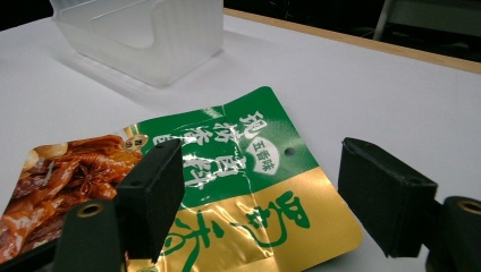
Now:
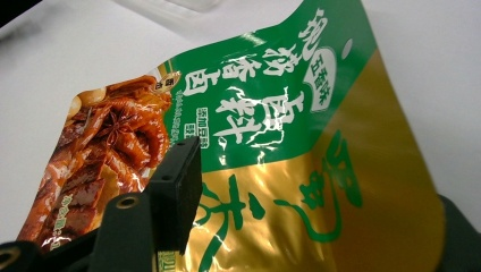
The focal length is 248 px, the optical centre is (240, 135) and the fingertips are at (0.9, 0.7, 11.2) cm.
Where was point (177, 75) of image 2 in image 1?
[145, 137]
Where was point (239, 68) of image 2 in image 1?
[197, 135]
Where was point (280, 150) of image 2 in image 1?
[230, 191]
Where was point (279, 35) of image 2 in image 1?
[223, 113]
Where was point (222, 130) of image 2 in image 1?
[188, 181]
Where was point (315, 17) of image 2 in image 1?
[255, 115]
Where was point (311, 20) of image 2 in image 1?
[251, 115]
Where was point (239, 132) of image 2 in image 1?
[201, 181]
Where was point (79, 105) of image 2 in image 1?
[36, 159]
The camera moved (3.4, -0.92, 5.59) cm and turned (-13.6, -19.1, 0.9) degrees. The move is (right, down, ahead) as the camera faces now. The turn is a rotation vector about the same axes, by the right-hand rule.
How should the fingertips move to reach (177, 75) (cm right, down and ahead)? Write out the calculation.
Match in image 1: (145, 137)
Lens distortion: small
Corrected for the turn = (145, 137) rotated by (13.6, 19.1, -0.9) degrees = (231, 79)
Disparity in x = 231 - 177 = 54 px
Pixels from centre = 231 - 240 = -9 px
Depth = (focal length * move right - pixels from centre * move ahead) / disparity = (248 * 3.4 - (-9) * 5.59) / 54 = (843.2 - (-50.31)) / 54 = 893.51 / 54 = 16.5 cm
Right of the camera = (x - centre x) * depth / focal length = (177 - 240) * 16.5 / 248 = -4.2 cm
Down from the camera = (y - centre y) * depth / focal length = (75 - 135) * 16.5 / 248 = -4.0 cm
Offset = (right, down, depth) - fingertips = (-4.2, -4.0, 16.5) - (0.9, 0.7, 11.2) = (-5.1, -4.7, 5.3) cm
Between the fingers? no
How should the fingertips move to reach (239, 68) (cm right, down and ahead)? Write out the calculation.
Match in image 1: (197, 135)
Lens distortion: small
Corrected for the turn = (197, 135) rotated by (13.6, 19.1, -0.9) degrees = (280, 75)
Disparity in x = 280 - 239 = 41 px
Pixels from centre = 280 - 240 = 40 px
Depth = (focal length * move right - pixels from centre * move ahead) / disparity = (248 * 3.4 - 40 * 5.59) / 41 = (843.2 - 223.6) / 41 = 619.6 / 41 = 15.1 cm
Right of the camera = (x - centre x) * depth / focal length = (239 - 240) * 15.1 / 248 = -0.1 cm
Down from the camera = (y - centre y) * depth / focal length = (68 - 135) * 15.1 / 248 = -4.1 cm
Offset = (right, down, depth) - fingertips = (-0.1, -4.1, 15.1) - (0.9, 0.7, 11.2) = (-1.0, -4.8, 3.9) cm
Between the fingers? no
